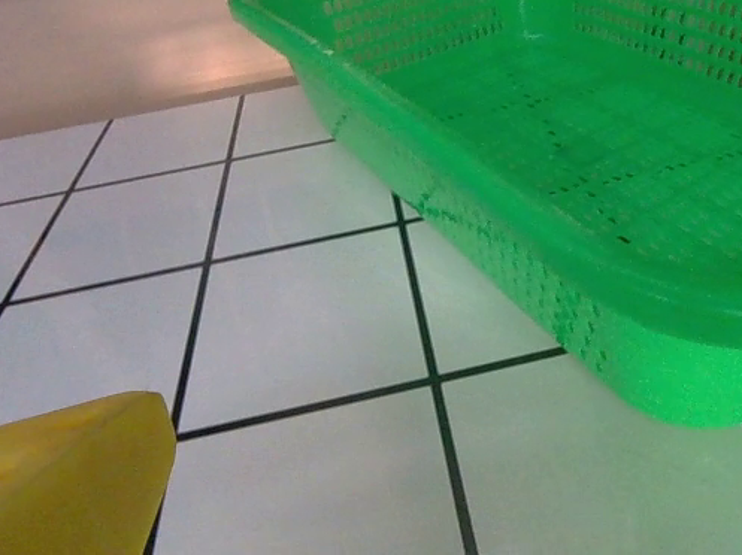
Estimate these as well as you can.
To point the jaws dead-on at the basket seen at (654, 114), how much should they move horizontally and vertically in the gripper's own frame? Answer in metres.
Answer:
Right by 0.120 m, down by 0.036 m
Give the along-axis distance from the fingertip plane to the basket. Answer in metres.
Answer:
0.268 m
